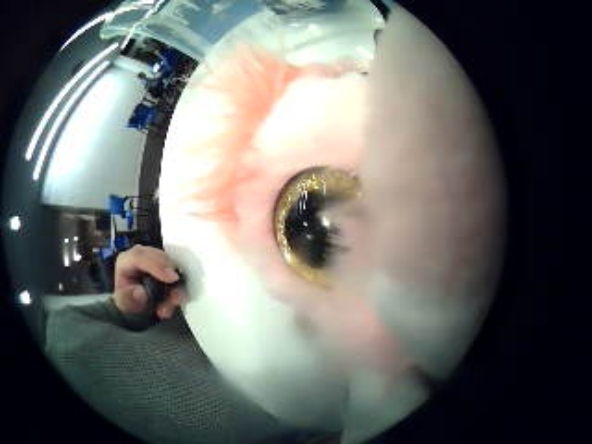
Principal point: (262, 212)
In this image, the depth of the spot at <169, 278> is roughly 12.7 cm.
